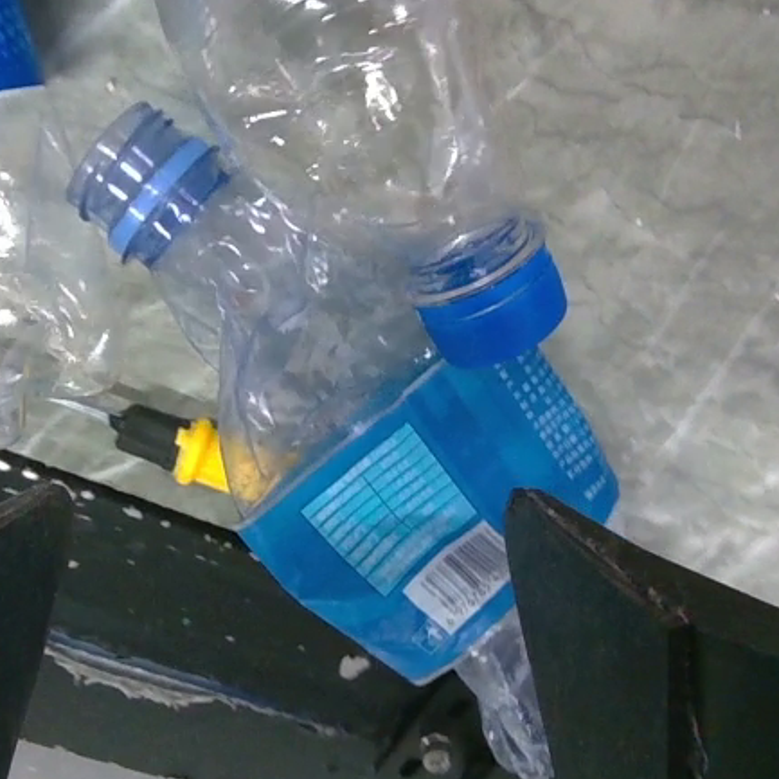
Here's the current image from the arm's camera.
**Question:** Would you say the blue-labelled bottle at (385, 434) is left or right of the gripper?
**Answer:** Right!

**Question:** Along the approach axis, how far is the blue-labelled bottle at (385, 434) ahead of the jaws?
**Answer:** 3.7 cm along the approach axis.

